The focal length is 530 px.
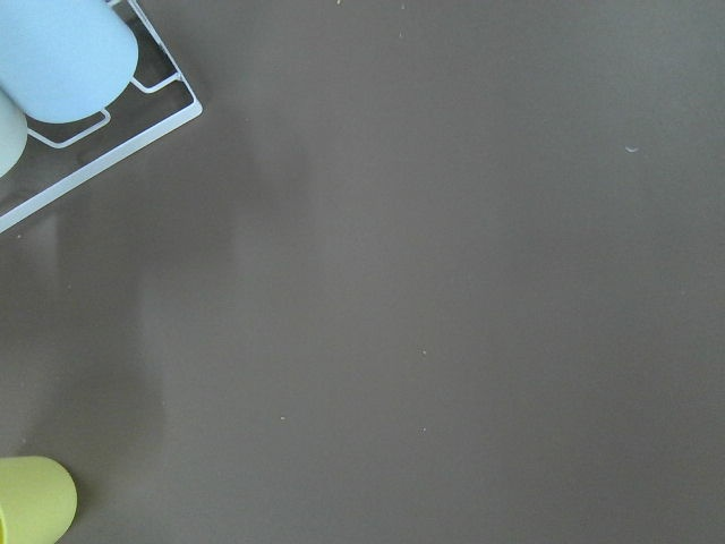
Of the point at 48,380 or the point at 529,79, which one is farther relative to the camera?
the point at 529,79

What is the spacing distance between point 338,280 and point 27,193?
0.227m

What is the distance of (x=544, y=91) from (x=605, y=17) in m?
0.074

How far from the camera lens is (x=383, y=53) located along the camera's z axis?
37.7cm

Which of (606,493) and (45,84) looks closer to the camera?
(45,84)

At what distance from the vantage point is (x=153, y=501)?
33.2 cm

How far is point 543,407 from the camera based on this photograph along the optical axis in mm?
332

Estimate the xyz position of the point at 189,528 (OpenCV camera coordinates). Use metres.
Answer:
(-0.108, 0.159, 0.328)

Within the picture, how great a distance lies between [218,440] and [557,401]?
0.217 m

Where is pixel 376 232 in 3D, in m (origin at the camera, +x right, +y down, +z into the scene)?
(0.010, -0.028, 0.355)

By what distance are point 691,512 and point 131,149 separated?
1.421ft

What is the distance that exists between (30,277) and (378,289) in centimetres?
23.8

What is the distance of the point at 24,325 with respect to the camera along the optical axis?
0.353m

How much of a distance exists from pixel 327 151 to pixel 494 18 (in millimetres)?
156

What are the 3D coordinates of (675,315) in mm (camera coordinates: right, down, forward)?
(202, 27, 339)

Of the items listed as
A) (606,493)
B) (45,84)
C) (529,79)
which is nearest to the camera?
(45,84)

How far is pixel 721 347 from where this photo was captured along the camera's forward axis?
335 millimetres

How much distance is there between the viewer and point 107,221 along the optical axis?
14.29 inches

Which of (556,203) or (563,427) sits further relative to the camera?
(556,203)

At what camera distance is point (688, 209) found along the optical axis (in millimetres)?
351

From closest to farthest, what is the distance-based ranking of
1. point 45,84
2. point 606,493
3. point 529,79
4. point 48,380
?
point 45,84
point 606,493
point 48,380
point 529,79

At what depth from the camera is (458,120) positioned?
36.6 centimetres

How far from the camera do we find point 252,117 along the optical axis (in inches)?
14.65
